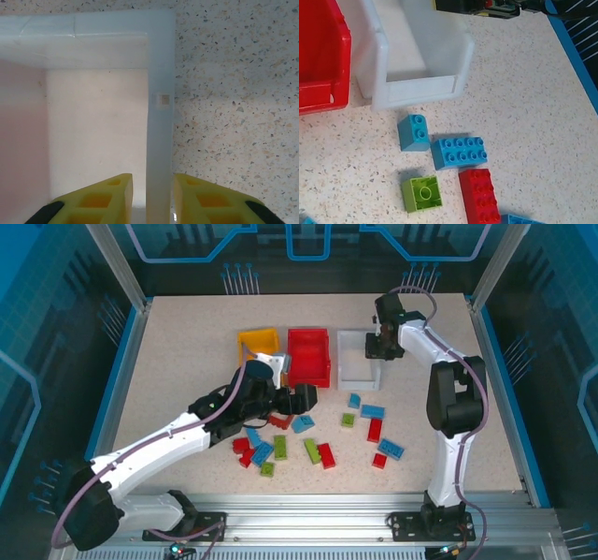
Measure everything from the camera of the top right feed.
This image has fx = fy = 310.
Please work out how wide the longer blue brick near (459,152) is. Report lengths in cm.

Approx. 3.4 cm

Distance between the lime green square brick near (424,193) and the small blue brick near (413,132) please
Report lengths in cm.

Approx. 6.3 cm

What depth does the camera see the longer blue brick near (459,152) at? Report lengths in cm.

Approx. 35.5 cm

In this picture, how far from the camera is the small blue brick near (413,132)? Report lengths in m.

Approx. 0.321 m

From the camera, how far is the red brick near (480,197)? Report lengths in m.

Approx. 0.348 m

